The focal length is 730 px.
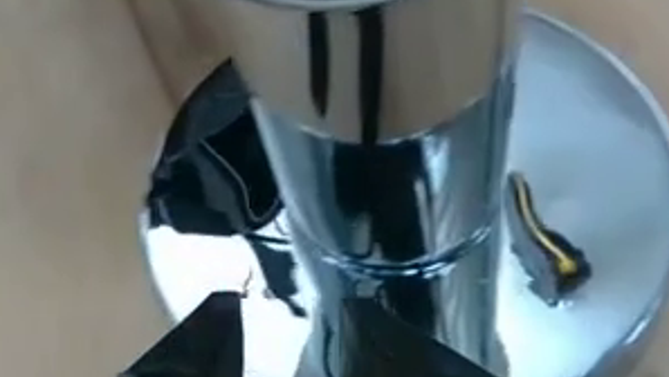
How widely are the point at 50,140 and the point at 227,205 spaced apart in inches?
2.30

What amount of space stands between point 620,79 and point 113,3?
5.30 inches

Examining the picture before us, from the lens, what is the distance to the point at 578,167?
149 millimetres

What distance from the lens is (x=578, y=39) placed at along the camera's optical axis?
170mm

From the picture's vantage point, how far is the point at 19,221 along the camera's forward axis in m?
0.17

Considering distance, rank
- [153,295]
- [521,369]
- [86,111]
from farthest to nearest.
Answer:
[86,111]
[153,295]
[521,369]

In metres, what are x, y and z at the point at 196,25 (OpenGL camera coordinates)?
(-0.038, 0.044, -0.196)

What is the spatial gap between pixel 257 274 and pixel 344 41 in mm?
73

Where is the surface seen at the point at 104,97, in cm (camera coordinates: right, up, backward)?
(-6.0, 2.4, -18.5)

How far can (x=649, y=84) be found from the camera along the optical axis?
0.17 meters

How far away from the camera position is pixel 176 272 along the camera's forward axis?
0.487 feet

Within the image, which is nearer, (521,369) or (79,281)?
(521,369)

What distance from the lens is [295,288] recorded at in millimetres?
140

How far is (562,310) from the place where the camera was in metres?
0.13

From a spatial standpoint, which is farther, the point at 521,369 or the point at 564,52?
the point at 564,52

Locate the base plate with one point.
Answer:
(236,277)

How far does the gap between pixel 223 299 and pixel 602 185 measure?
8.0cm

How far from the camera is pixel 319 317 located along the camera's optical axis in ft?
0.44
